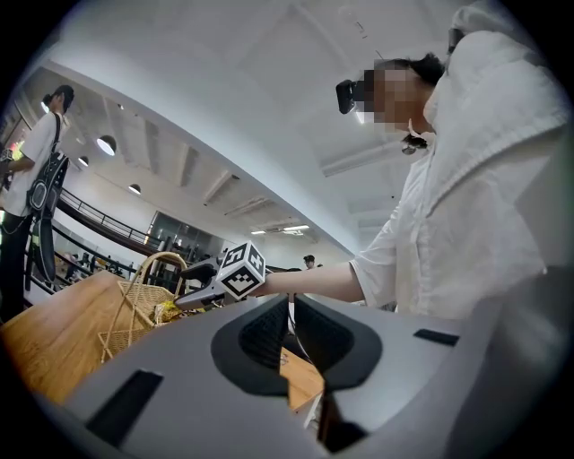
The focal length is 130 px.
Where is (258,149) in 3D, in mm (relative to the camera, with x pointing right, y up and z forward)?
(-438, 1124, 1708)

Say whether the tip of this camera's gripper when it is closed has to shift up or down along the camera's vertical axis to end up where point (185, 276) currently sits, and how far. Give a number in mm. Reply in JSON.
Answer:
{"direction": "down", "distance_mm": 58}

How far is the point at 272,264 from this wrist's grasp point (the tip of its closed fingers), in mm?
6423

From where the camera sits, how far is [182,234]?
4.939 metres

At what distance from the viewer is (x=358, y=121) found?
1.788m

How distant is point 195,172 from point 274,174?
409.4cm

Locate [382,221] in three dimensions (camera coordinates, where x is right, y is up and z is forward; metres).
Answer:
(3.003, 0.250, 3.920)

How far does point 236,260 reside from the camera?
228 millimetres

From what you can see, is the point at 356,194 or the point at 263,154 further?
the point at 356,194

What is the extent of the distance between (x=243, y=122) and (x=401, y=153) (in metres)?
2.629

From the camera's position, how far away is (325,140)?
2.325 meters

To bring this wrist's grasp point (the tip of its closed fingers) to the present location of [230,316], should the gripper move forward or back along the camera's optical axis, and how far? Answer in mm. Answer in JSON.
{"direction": "back", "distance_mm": 44}

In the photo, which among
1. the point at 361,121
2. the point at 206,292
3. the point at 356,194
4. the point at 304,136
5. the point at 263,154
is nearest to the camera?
the point at 206,292

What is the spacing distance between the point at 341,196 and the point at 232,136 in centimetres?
294.7

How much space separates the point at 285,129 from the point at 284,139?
222 millimetres

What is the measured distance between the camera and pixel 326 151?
2.536 metres

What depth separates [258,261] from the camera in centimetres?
26.4

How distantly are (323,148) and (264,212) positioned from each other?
3585 mm

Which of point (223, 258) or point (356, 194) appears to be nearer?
point (223, 258)

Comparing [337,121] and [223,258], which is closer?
[223,258]

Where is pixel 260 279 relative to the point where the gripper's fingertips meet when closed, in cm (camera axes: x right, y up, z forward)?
(-6.3, -3.9, 13.1)

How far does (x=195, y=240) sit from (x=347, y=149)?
6.446 metres

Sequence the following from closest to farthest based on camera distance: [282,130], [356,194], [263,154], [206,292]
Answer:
[206,292] < [263,154] < [282,130] < [356,194]

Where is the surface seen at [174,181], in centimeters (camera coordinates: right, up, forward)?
(-494.9, 206.0, 459.0)

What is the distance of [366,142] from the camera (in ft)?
6.877

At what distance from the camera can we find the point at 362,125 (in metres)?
1.818

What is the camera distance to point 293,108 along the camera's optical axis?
1880mm
